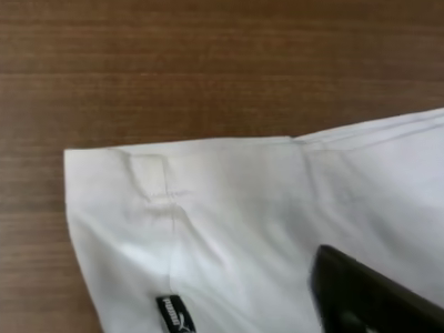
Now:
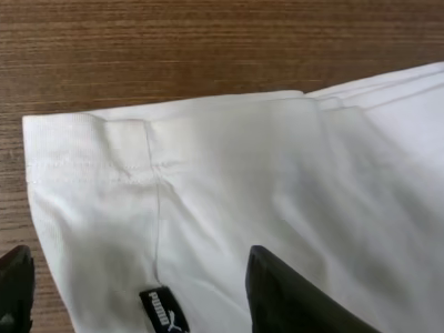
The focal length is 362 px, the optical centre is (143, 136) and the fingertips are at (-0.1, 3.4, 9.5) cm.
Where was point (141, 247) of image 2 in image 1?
[157, 261]
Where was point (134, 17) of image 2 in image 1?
[156, 70]
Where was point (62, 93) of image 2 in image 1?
[96, 132]
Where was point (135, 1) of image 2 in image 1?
[157, 58]
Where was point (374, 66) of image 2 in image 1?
[355, 115]
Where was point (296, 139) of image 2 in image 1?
[286, 175]
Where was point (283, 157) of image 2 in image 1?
[275, 189]
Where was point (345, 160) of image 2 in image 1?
[328, 193]
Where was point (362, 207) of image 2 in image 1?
[341, 232]
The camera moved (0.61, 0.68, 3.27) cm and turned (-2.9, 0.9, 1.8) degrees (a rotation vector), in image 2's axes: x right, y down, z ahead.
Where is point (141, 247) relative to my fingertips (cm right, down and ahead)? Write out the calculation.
In image 1: (157, 261)
Lens distortion: small
With the camera's turn undone = (157, 261) rotated by (2.9, -0.9, -1.8) degrees = (155, 240)
Disparity in x = 155 - 141 = 14 px
Pixels from centre = 155 - 143 = 12 px
Depth = (focal length × move right - pixels from centre × move ahead) / disparity = (362 × 0.61 - 12 × 3.27) / 14 = (220.82 - 39.24) / 14 = 181.58 / 14 = 13.0 cm
Right of the camera = (x - centre x) × depth / focal length = (141 - 143) × 13.0 / 362 = -0.1 cm
Down from the camera = (y - centre y) × depth / focal length = (247 - 136) × 13.0 / 362 = 4.0 cm
Offset = (right, down, depth) - fingertips = (-0.1, 4.0, 13.0) - (-0.1, 3.4, 9.5) = (0.0, 0.6, 3.5) cm
Between the fingers? no
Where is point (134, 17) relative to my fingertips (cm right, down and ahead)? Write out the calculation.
In image 1: (156, 70)
Lens distortion: small
With the camera's turn undone = (156, 70) rotated by (2.9, -0.9, -1.8) degrees = (148, 51)
Disparity in y = 51 - 17 = 34 px
Pixels from centre = 51 - 136 = -85 px
Depth = (focal length × move down - pixels from centre × move ahead) / disparity = (362 × 0.68 - (-85) × 3.27) / 34 = (246.16 - (-277.95)) / 34 = 524.11 / 34 = 15.4 cm
Right of the camera = (x - centre x) × depth / focal length = (134 - 143) × 15.4 / 362 = -0.4 cm
Down from the camera = (y - centre y) × depth / focal length = (17 - 136) × 15.4 / 362 = -5.1 cm
Offset = (right, down, depth) - fingertips = (-0.4, -5.1, 15.4) - (-0.1, 3.4, 9.5) = (-0.3, -8.5, 5.9) cm
Between the fingers? no
